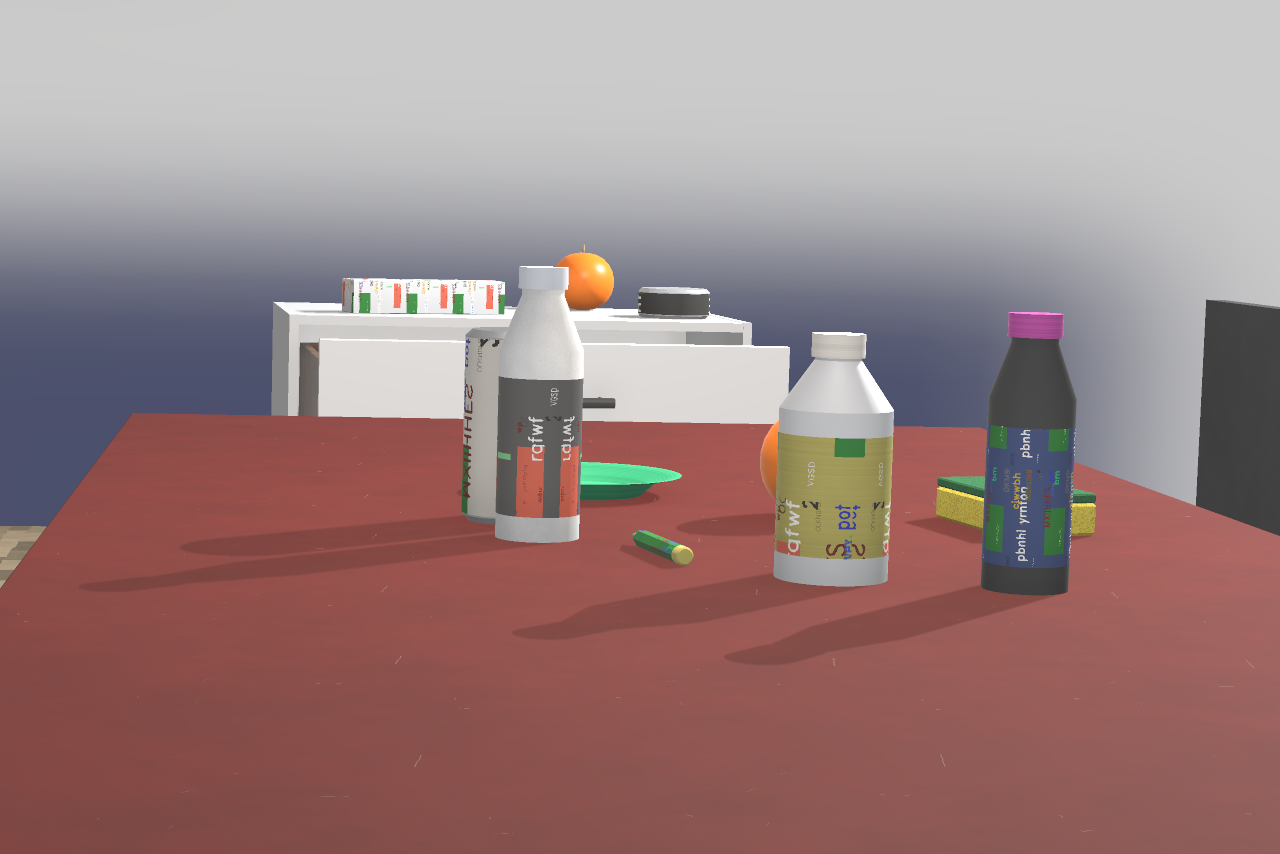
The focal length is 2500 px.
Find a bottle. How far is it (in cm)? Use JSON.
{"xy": [540, 414], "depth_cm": 149.7}
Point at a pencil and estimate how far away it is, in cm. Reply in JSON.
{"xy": [663, 547], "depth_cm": 144.9}
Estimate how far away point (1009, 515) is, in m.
1.358
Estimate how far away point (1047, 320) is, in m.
1.354
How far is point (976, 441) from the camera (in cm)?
222.7
